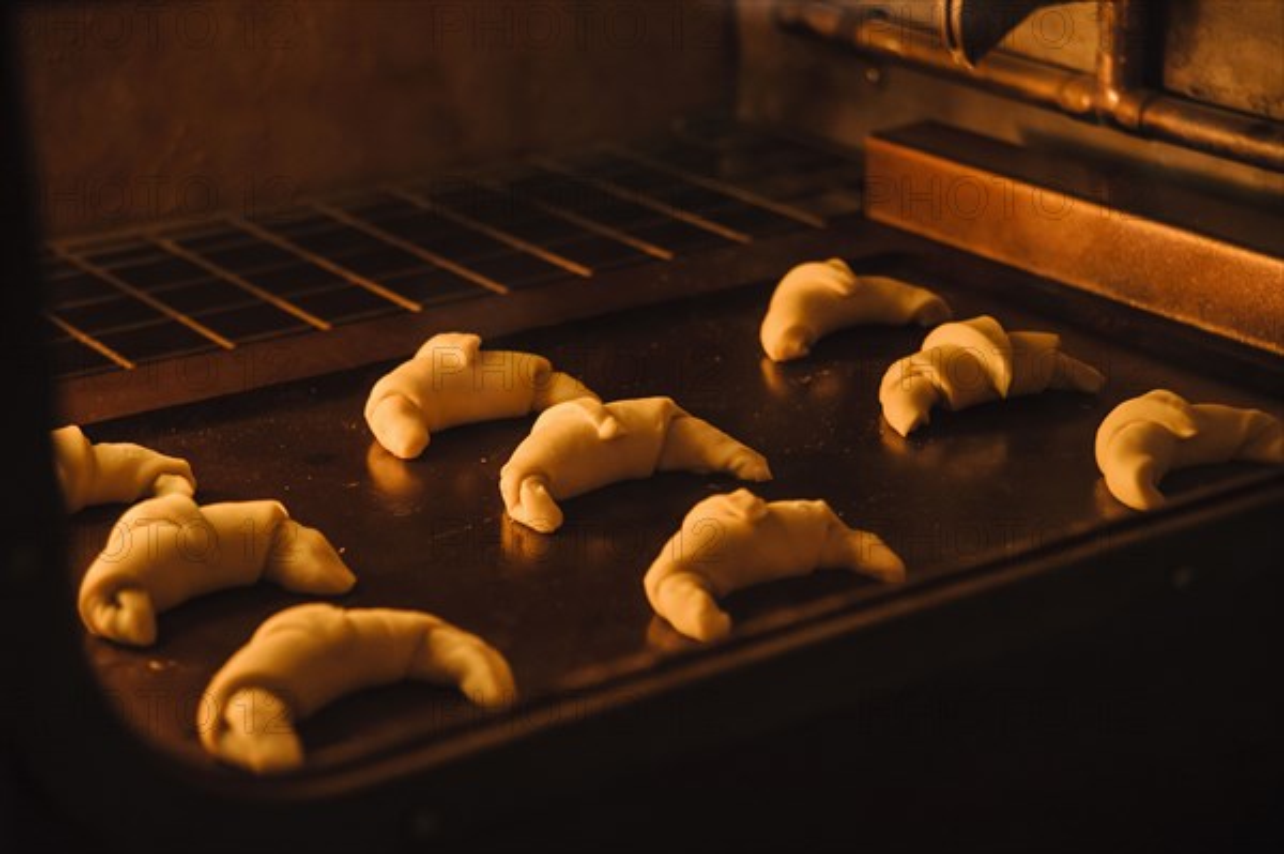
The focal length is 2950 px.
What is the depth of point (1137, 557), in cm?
98.6
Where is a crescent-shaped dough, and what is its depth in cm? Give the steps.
Location: (332, 673)
Opposite edges: (202, 709), (480, 638)
Size in the image = sqrt((480 - 202)^2 + (709 - 638)^2) = 287 px
Actual size: about 9.5 cm
Distance from the camera = focal length * actual size / size in the image = 2950 * 9.5 / 287 = 97.6 cm
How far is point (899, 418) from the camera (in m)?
1.20
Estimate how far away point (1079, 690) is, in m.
1.01
